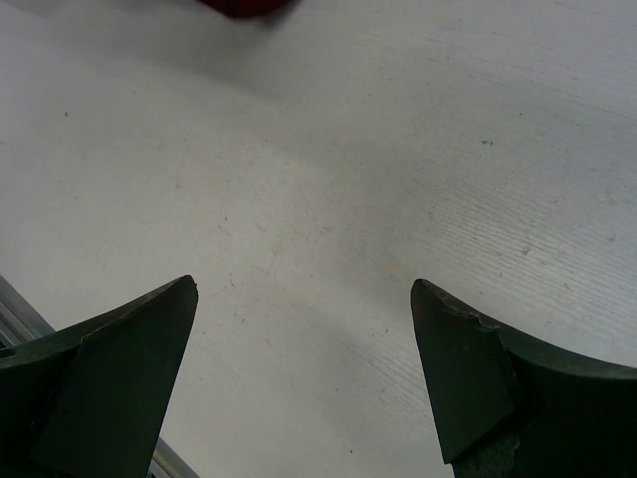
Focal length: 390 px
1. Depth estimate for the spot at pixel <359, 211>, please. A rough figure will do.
30 cm from the camera.
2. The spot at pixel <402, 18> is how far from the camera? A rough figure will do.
That's 30 cm.
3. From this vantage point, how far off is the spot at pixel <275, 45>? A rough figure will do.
It's about 34 cm away.
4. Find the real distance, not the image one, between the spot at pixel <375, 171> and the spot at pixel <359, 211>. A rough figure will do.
It comes to 3 cm.
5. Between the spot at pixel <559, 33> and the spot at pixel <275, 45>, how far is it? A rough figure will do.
About 22 cm.
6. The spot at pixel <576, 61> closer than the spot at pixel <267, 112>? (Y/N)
Y
